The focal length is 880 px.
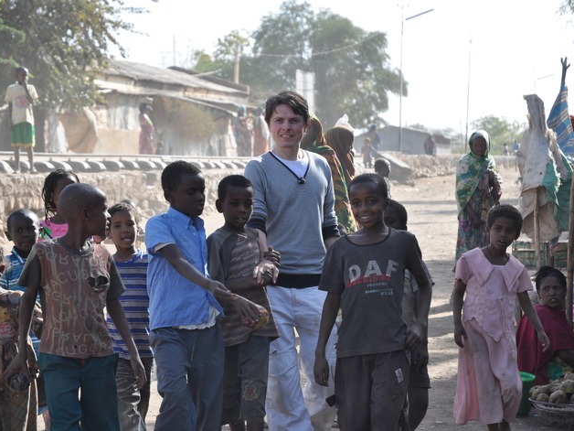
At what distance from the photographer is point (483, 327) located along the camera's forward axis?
514cm

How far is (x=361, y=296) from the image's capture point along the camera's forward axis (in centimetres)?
408

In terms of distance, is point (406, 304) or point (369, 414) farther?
point (406, 304)

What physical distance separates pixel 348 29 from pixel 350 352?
6868cm

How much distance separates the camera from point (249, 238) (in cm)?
459

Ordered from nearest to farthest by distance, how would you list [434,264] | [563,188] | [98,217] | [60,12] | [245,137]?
1. [98,217]
2. [563,188]
3. [434,264]
4. [60,12]
5. [245,137]

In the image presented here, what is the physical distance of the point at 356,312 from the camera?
13.4 feet

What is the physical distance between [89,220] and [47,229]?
5.51 ft

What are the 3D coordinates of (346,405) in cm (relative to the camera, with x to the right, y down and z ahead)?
(28, 89, 411)

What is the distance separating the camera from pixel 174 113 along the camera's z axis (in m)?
36.2

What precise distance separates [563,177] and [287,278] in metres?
6.38

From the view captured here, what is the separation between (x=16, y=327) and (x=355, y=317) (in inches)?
73.0

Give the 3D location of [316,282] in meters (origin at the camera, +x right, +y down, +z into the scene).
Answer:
(0.16, 0.37, 4.81)

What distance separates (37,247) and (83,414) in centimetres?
78

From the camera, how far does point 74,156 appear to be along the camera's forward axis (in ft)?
68.9

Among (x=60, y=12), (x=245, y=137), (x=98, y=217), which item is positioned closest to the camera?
(x=98, y=217)

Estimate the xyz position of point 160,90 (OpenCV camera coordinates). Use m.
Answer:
(-5.18, -5.12, 35.90)

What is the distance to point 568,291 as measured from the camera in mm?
6774

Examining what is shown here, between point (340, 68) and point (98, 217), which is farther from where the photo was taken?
point (340, 68)

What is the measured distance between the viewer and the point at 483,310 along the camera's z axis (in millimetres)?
5162

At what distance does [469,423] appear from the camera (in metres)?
5.92

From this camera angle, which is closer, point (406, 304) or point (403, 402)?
point (403, 402)

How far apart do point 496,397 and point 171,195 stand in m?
2.25
